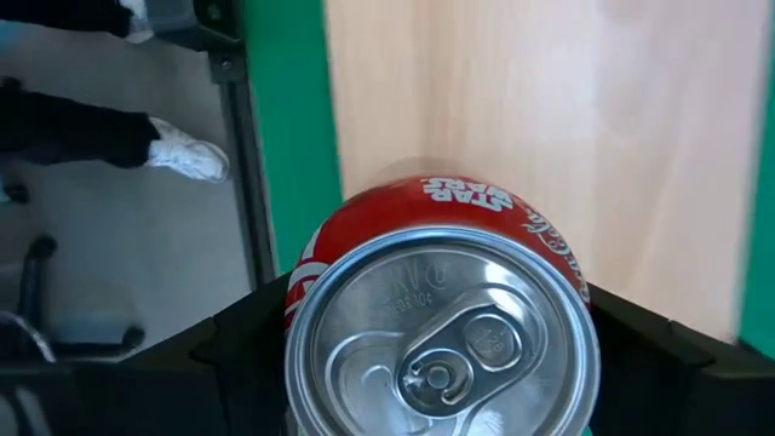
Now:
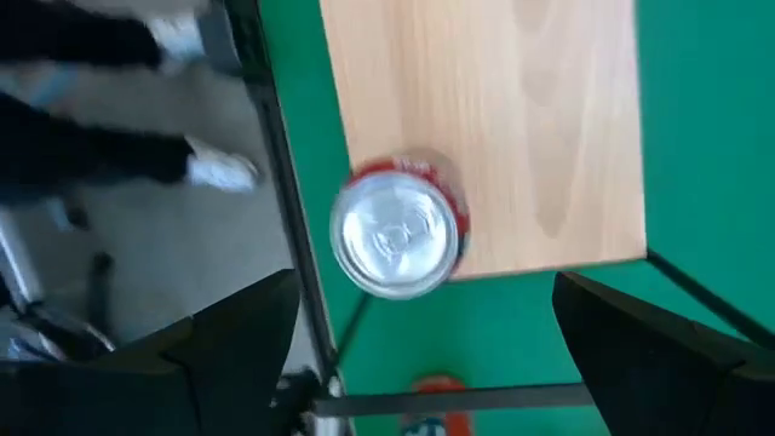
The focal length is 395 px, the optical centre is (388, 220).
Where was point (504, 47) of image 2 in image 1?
[579, 39]
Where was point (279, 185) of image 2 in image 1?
[241, 195]
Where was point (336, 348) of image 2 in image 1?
hidden
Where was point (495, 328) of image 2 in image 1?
hidden
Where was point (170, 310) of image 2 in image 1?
[116, 305]
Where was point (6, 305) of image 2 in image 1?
out of view
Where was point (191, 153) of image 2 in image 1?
[156, 138]
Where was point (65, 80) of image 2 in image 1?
[13, 36]
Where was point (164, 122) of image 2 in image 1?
[127, 97]
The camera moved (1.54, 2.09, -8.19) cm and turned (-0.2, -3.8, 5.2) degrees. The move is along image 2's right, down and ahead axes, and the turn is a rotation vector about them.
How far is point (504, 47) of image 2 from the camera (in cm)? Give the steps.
Match in image 1: (579, 39)
Lens distortion: small
Without the rotation = (579, 39) rotated by (0.2, 3.8, -5.2) degrees = (595, 13)
Disparity in x = 595 - 504 = 91 px
Pixels from centre = 595 - 388 = 207 px
Depth = (focal length * move right - pixels from centre * move ahead) / disparity = (395 * 1.54 - 207 * (-8.19)) / 91 = (608.3 - (-1695.33)) / 91 = 2303.63 / 91 = 25.3 cm
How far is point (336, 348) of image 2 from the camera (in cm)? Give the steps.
Match in image 1: hidden, so can't triangulate
Depth by eye ~ 38.1 cm
